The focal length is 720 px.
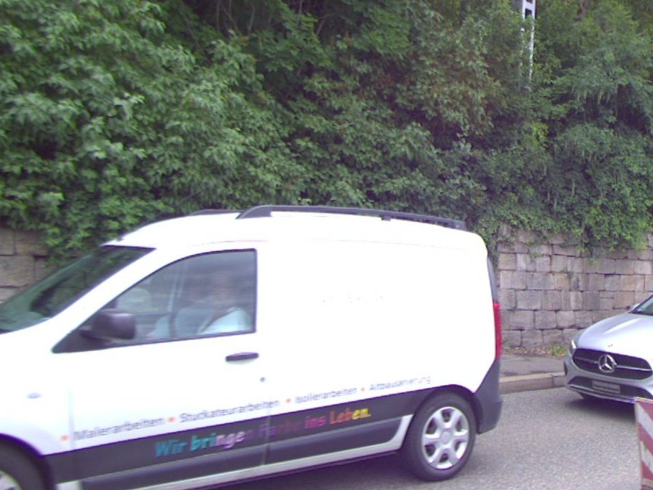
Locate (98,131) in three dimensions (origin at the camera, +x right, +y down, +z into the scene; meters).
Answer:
(-2.21, -1.07, 7.72)

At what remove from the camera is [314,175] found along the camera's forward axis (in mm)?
10075

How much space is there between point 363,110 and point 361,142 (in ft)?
2.29

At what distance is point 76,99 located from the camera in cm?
765

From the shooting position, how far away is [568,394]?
7.80 m

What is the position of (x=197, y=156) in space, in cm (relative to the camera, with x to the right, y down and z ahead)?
(-133, -90, 810)

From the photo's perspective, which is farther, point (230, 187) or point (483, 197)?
point (483, 197)

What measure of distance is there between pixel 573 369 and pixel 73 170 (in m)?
5.43

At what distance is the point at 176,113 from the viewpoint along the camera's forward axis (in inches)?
311

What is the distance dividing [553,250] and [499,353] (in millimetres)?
6517

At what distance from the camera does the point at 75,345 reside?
3827mm

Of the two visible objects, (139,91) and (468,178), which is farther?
(468,178)

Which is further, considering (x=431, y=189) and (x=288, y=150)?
(x=431, y=189)

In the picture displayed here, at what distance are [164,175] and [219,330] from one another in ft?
13.3

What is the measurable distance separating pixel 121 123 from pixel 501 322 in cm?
448

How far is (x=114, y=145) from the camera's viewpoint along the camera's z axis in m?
7.60

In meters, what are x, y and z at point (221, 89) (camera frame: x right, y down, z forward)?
(-1.14, -1.68, 8.61)

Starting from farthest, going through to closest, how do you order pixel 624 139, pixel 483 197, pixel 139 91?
1. pixel 624 139
2. pixel 483 197
3. pixel 139 91

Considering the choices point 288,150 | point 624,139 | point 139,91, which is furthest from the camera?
point 624,139

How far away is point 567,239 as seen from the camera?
11434mm

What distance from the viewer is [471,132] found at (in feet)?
34.9

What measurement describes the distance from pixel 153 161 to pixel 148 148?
0.14m

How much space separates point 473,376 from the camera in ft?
16.6
